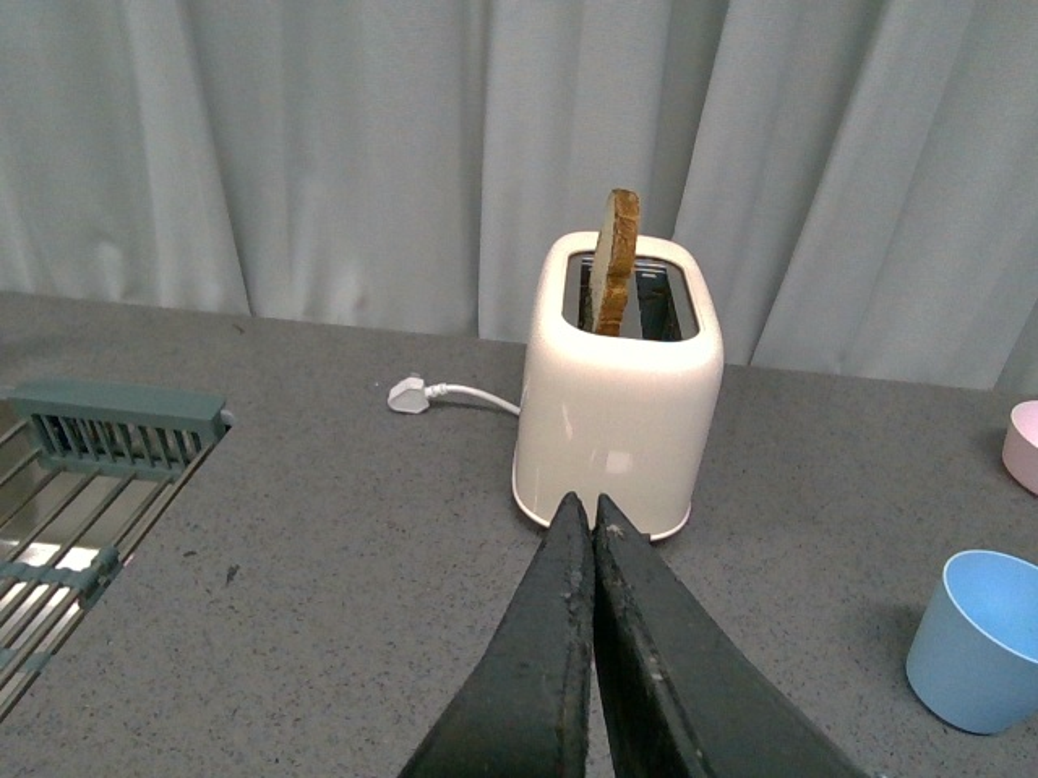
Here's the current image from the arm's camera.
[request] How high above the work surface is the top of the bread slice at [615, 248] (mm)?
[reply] 236 mm
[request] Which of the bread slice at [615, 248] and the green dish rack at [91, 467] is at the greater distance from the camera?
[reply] the green dish rack
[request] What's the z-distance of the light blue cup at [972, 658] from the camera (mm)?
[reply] 348 mm
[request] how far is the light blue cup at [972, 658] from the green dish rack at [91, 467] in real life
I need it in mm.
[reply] 689 mm
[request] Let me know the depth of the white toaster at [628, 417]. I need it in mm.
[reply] 406 mm
